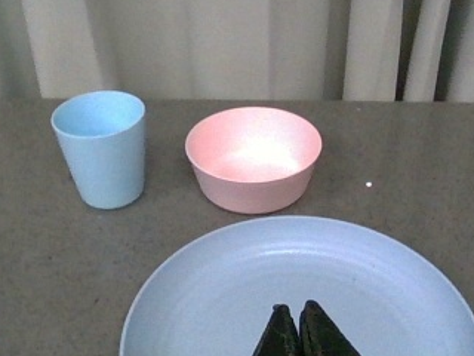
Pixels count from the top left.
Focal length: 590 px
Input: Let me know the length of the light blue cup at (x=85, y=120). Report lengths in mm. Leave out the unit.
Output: 101
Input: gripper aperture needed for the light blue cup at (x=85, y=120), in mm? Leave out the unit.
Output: 66
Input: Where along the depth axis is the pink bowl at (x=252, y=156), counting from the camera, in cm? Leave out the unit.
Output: 57.1
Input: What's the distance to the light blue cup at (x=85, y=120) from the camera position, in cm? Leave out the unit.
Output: 51.8
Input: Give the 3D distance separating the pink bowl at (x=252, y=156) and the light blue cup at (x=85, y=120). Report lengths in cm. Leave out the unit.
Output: 15.9
